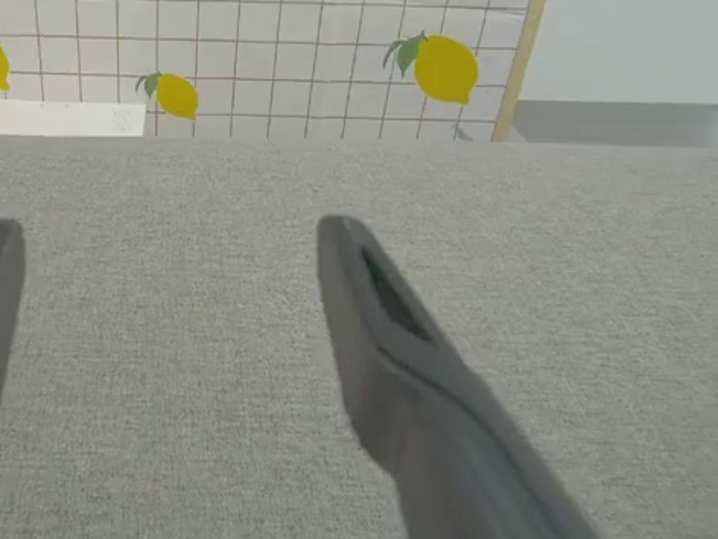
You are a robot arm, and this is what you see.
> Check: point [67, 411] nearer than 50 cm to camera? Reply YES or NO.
YES
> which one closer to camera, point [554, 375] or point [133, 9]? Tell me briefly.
Point [554, 375], it seems.
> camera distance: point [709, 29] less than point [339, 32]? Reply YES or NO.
NO
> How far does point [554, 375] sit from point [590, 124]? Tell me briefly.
Best guess: 104.6 cm.
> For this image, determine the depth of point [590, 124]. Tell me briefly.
Looks like 129.2 cm.
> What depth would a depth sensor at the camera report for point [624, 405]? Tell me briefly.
Somewhere near 31.4 cm.
